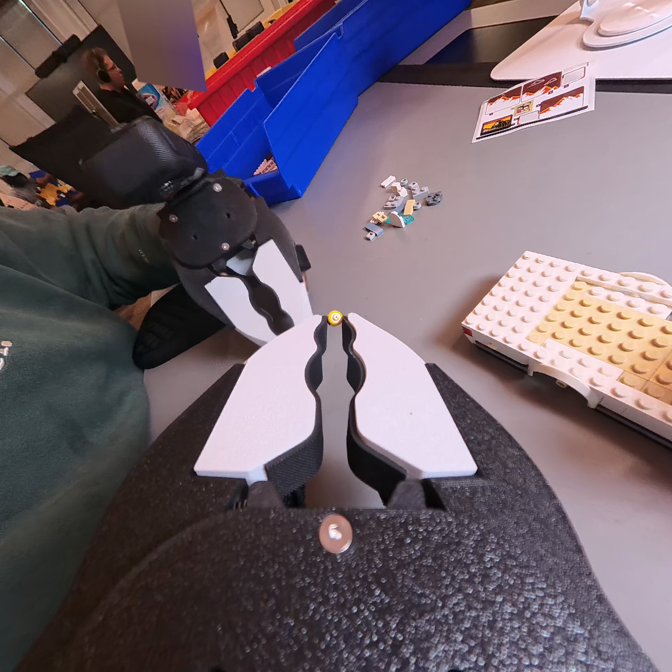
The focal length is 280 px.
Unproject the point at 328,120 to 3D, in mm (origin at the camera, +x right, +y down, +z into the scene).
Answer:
(-12, -342, 447)

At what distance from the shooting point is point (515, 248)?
21.0 cm

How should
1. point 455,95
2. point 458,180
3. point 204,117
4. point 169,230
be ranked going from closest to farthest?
point 169,230 → point 458,180 → point 455,95 → point 204,117

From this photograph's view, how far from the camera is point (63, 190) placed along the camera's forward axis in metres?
3.412

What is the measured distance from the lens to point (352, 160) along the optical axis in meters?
0.409

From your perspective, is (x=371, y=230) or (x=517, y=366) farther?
(x=371, y=230)

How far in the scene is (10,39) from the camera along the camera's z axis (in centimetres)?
411.7

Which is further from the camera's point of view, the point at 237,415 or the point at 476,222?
the point at 476,222

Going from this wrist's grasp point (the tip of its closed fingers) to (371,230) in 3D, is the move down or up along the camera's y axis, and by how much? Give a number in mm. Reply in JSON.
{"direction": "up", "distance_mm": 102}

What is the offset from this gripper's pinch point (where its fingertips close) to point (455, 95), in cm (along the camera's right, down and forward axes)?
(15.8, -30.9, 22.7)

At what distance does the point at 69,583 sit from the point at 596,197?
440 mm

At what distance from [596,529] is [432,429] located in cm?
11.4

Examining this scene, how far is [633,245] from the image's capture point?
173 millimetres

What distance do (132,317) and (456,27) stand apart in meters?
0.739

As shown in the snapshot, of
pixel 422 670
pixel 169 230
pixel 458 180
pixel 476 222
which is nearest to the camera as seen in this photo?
pixel 422 670

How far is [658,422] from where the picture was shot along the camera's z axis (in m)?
0.114

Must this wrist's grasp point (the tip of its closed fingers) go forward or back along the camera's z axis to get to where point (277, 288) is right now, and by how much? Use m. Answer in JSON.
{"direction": "forward", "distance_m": 0.081}

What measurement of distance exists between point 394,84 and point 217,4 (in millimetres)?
1085

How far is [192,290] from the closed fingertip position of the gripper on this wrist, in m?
0.140

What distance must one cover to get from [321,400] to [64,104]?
6.882 metres

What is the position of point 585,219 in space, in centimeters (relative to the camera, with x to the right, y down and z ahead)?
(17.4, -8.1, 19.7)

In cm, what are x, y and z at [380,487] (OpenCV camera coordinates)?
(1.1, 3.9, 7.3)

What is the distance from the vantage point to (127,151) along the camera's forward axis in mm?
128

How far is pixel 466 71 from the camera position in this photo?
0.393m

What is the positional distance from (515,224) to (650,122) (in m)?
0.123

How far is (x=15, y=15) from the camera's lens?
4.101 meters

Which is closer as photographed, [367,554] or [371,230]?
[367,554]
